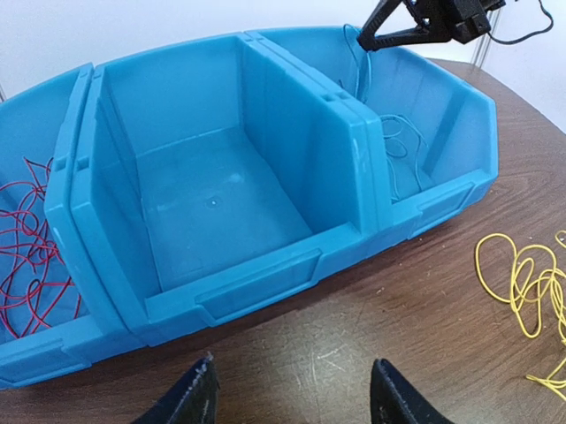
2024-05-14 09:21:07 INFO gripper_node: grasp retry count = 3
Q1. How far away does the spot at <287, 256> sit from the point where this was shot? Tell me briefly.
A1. Somewhere near 6.5 inches.

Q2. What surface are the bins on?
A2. A dark brown wood-look surface

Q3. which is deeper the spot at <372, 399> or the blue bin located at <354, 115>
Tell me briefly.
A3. The blue bin located at <354, 115>, by depth.

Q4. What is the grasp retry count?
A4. The grasp retry count is 3.

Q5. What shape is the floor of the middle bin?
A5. Roughly rectangular

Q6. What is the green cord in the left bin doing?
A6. The cord there is red, lying in a tangle

